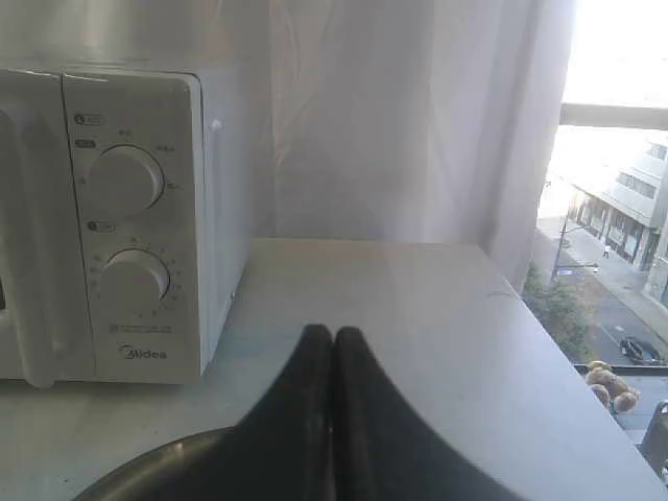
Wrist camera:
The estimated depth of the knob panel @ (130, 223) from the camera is 36 cm.
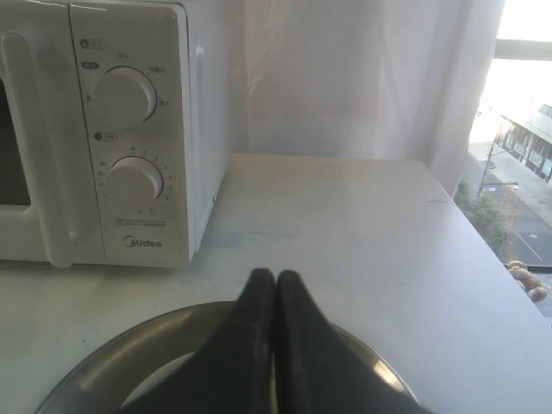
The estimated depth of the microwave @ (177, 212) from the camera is 39 cm.
